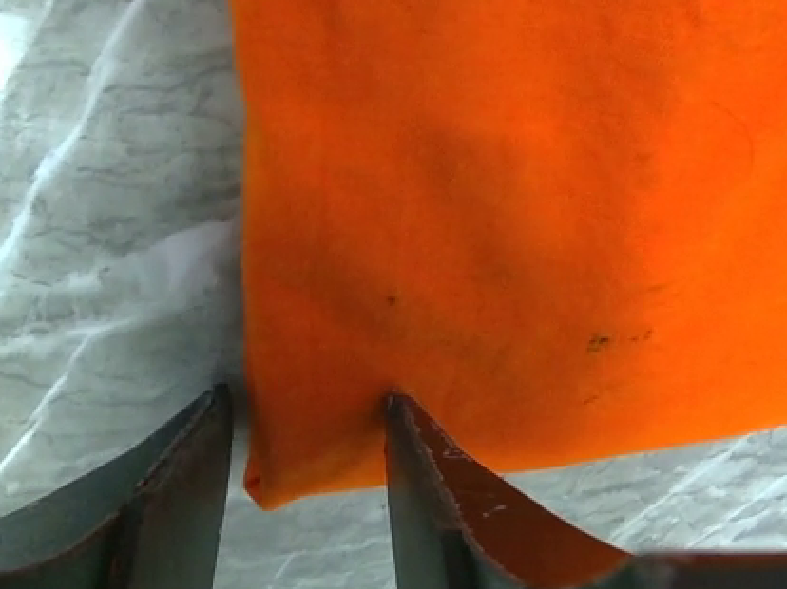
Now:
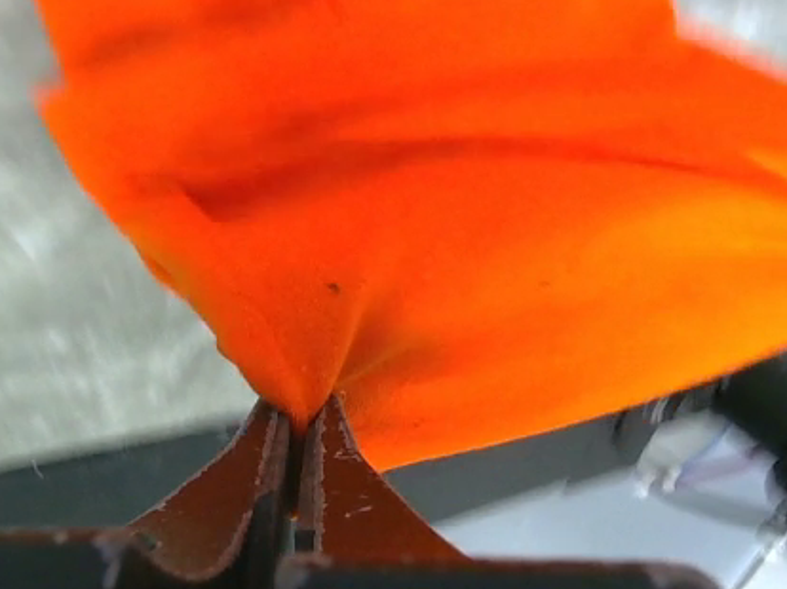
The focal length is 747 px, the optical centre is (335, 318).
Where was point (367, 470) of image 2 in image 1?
on the gripper
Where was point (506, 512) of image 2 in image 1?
out of view
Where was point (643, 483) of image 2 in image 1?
out of view
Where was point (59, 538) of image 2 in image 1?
on the gripper
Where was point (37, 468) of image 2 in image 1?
out of view
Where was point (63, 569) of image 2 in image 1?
on the gripper
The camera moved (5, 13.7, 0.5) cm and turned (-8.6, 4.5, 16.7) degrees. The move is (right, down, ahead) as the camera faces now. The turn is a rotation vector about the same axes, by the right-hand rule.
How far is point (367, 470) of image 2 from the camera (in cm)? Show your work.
Same point in image 1: it moves with the camera, so can't triangulate
Depth by eye ≈ 10.1 cm
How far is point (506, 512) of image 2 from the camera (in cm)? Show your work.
Same point in image 1: out of view, so can't triangulate
Depth by eye ≈ 47.1 cm
